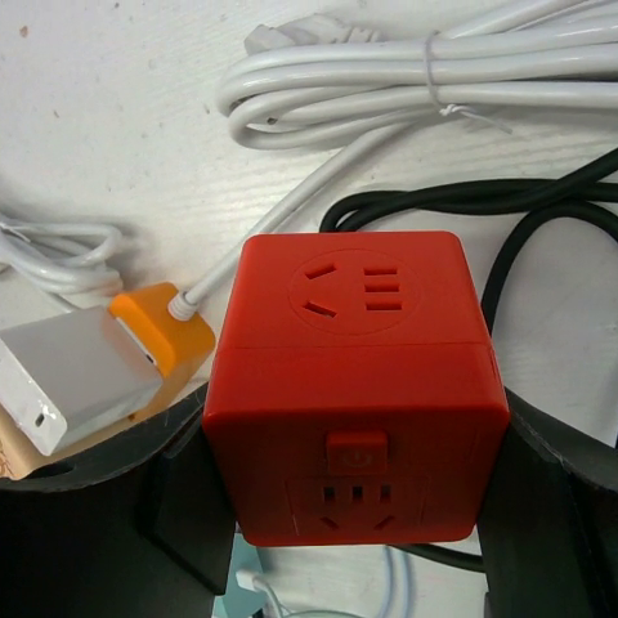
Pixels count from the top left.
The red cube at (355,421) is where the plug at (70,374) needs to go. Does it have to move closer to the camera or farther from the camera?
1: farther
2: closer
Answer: 2
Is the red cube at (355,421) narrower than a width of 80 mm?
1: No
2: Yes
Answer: 2
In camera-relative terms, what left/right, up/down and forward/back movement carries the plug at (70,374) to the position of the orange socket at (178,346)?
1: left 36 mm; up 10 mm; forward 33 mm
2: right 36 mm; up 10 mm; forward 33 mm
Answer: 2
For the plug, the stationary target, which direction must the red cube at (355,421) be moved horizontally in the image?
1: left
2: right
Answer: 1
